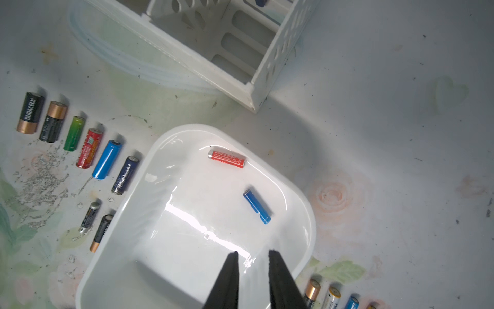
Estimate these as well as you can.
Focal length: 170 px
The straight-line distance between the gripper tips and the blue battery seen at [112, 149] is 8.5 inches.
Relative to the jaws and in their own frame, the red battery seen at [95, 134] is 7.6 inches to the left, 0.7 inches up and 5.6 inches forward.
Lining my fingers up with the small battery seen at [131, 163] takes a sideways move of 5.8 inches to the left.
Ignoring sideways offset, the small battery seen at [131, 163] is ahead of the fingertips along the gripper's axis by 5.0 inches.
